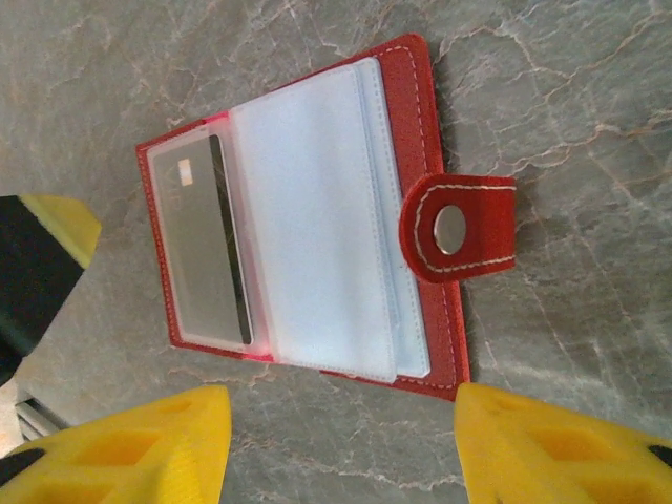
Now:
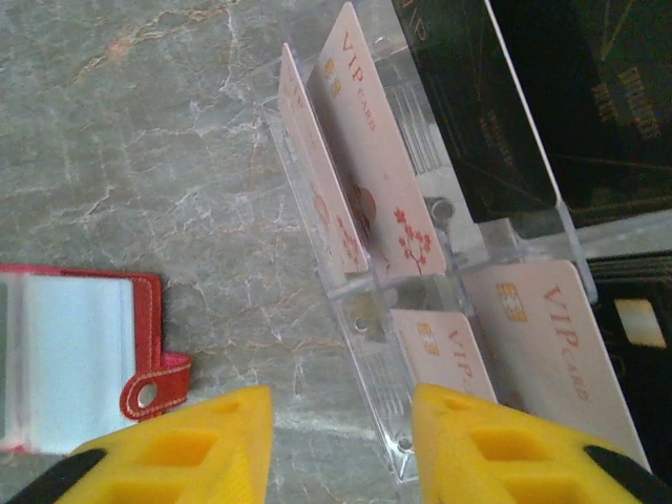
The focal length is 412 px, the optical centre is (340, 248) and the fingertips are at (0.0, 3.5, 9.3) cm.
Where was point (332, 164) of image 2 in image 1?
out of view
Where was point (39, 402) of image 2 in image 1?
[278, 293]
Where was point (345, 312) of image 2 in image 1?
out of view
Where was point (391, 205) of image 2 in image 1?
out of view
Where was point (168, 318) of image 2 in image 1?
[450, 119]
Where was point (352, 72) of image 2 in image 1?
out of view
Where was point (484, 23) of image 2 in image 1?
out of view
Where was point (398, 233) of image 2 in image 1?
out of view
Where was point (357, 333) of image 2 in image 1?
out of view
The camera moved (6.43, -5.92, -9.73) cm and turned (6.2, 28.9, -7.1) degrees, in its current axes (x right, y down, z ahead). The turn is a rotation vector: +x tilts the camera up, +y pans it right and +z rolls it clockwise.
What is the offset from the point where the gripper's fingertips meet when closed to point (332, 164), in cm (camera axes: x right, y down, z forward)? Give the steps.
Same point in image 1: out of view, so can't triangulate
Depth ≈ 14.1 cm
Right of the camera = (x − centre x) × depth ÷ focal length = (332 − 340) × 14.1 ÷ 412 = -0.3 cm
Down from the camera = (y − centre y) × depth ÷ focal length = (164 − 248) × 14.1 ÷ 412 = -2.9 cm
Offset = (right, down, depth) − fingertips = (-0.3, -2.9, 14.1) − (0.0, 3.5, 9.3) = (-0.3, -6.4, 4.8) cm
Is that point where the fingertips would close? no
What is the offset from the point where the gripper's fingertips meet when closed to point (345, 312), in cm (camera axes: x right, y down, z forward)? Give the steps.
Same point in image 1: out of view, so can't triangulate
Depth ≈ 19.7 cm
Right of the camera = (x − centre x) × depth ÷ focal length = (345 − 340) × 19.7 ÷ 412 = 0.2 cm
Down from the camera = (y − centre y) × depth ÷ focal length = (312 − 248) × 19.7 ÷ 412 = 3.1 cm
Offset = (right, down, depth) − fingertips = (0.2, 3.1, 19.7) − (0.0, 3.5, 9.3) = (0.2, -0.4, 10.4) cm
Is that point where the fingertips would close? no
